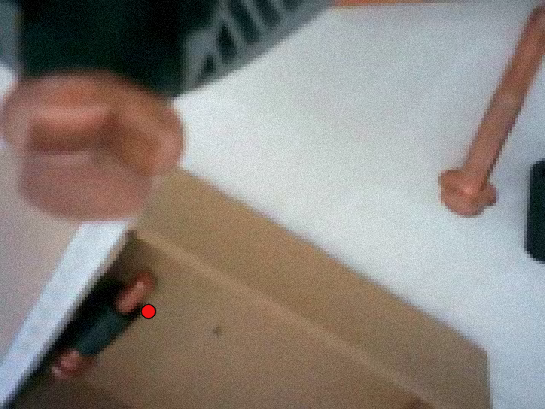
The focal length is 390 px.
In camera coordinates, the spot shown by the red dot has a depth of 10.1 inches.
